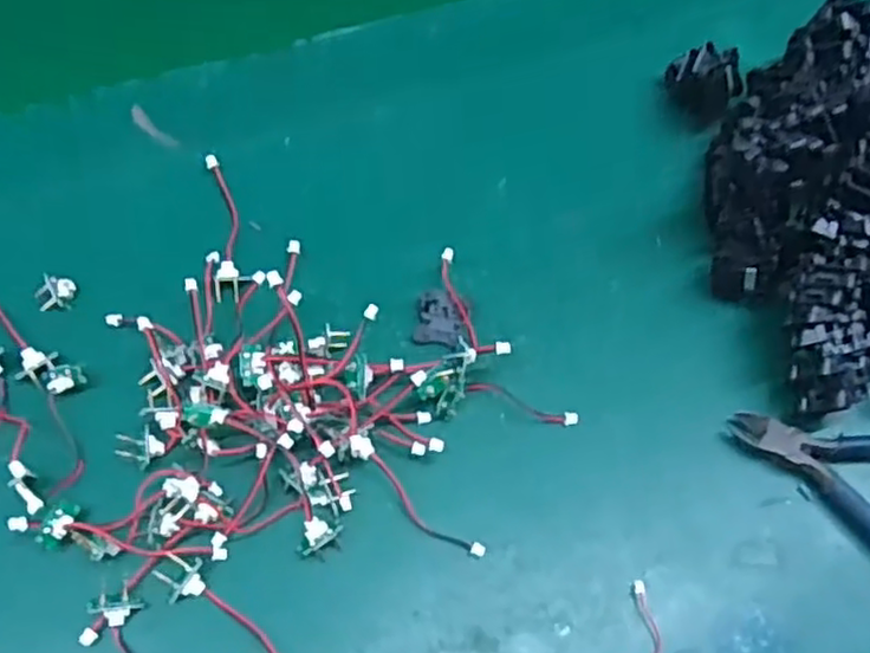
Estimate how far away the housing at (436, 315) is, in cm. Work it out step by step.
Edge pixels: (440, 289), (441, 346)
Physical size ≈ 2.2 cm
Apparent size = sqrt((441 - 440)^2 + (346 - 289)^2) = 57 px
Focal length ≈ 790 px
Depth = focal length * physical size / apparent size = 790 * 2.2 / 57 = 30.5 cm
